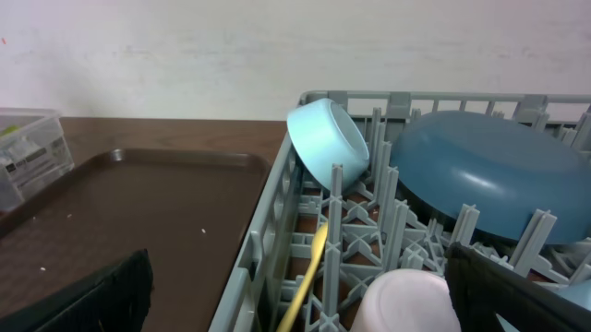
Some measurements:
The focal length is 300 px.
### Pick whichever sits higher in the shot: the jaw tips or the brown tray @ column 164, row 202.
the brown tray @ column 164, row 202

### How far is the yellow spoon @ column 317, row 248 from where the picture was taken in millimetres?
279

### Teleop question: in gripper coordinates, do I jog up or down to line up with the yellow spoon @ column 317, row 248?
down

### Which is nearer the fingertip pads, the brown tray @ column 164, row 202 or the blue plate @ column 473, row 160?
blue plate

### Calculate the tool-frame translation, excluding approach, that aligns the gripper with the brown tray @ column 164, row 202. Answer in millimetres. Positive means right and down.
[-171, 139]

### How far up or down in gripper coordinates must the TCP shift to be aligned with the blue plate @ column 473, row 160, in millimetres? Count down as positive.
38

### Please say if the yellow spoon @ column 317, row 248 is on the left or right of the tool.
right

